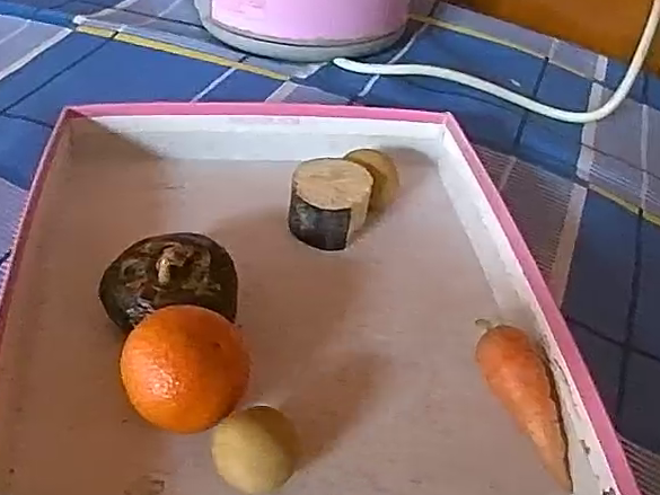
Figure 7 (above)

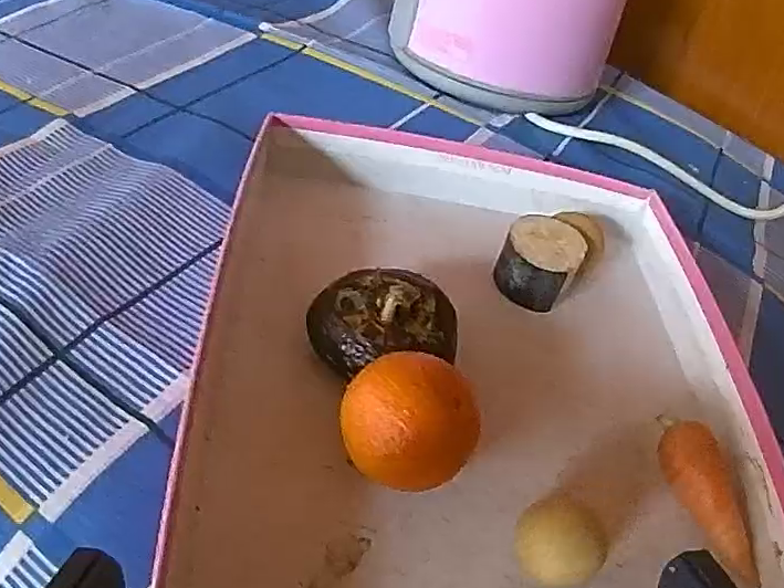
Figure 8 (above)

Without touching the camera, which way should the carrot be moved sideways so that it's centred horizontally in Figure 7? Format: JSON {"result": "left"}
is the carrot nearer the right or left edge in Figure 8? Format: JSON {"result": "right"}
